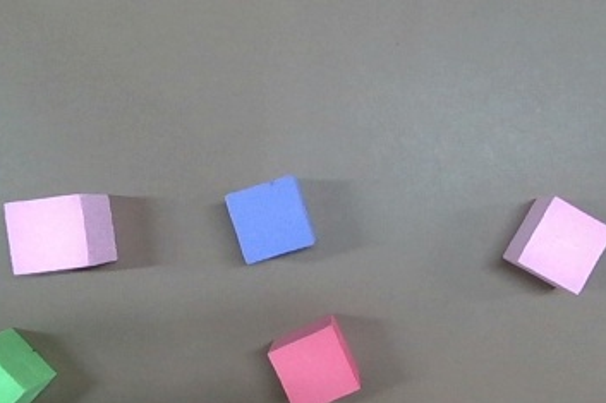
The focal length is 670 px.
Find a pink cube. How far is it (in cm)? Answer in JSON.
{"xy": [60, 234], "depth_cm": 53.7}
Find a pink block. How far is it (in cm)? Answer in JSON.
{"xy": [560, 242], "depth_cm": 54.7}
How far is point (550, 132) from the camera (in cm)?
59.7
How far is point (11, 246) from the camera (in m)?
0.54
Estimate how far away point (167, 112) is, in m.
0.59
